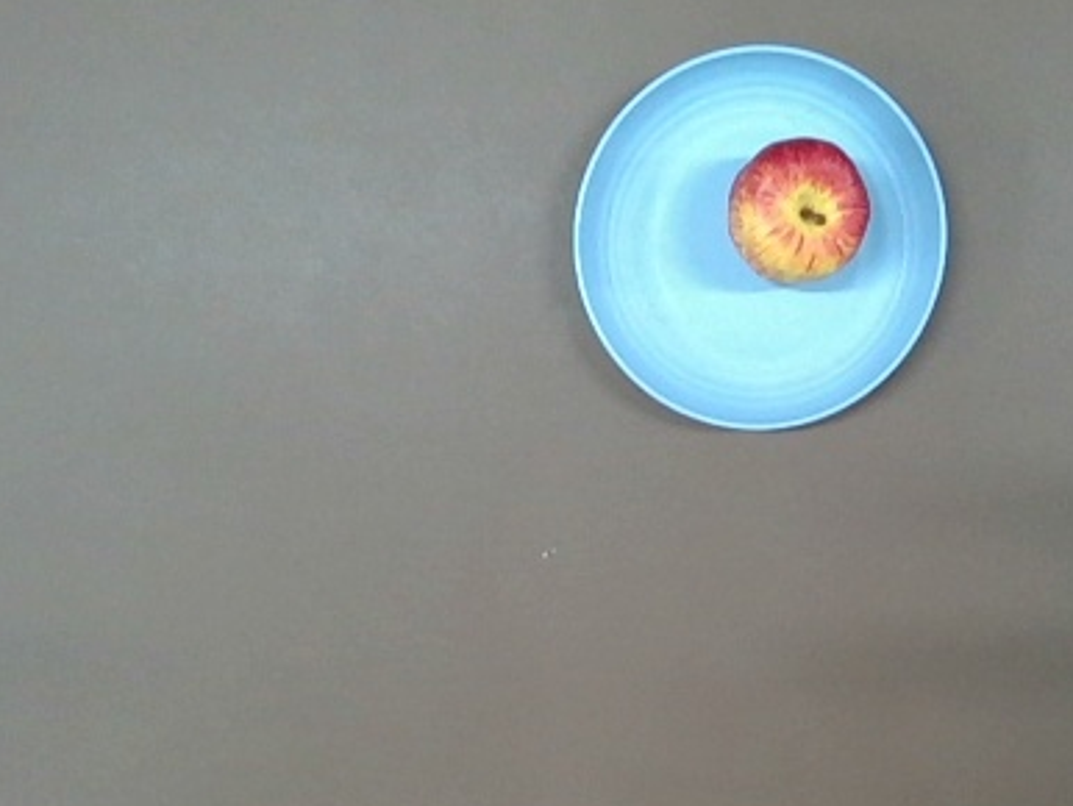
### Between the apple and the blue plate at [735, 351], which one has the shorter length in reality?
the apple

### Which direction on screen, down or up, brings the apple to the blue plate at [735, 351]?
down

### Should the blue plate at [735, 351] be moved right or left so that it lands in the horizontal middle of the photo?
left

